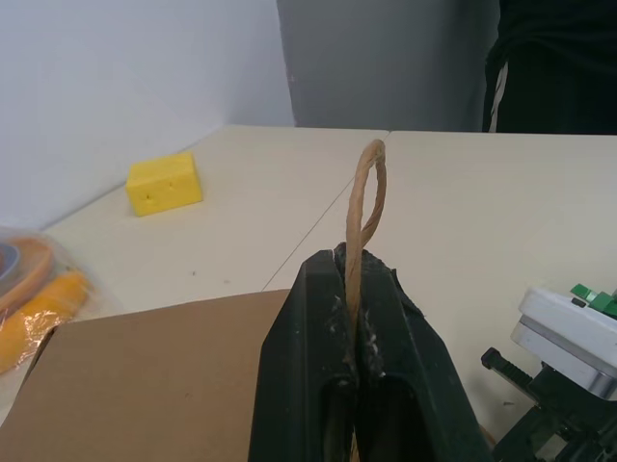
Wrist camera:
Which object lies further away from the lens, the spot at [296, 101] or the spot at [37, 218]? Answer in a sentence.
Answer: Of the spot at [296, 101] and the spot at [37, 218], the one with the larger depth is the spot at [296, 101].
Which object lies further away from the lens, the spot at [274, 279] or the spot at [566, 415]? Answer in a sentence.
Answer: Of the spot at [274, 279] and the spot at [566, 415], the one with the larger depth is the spot at [274, 279].
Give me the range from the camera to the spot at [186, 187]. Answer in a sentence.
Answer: The camera is separated from the spot at [186, 187] by 55.2 centimeters.
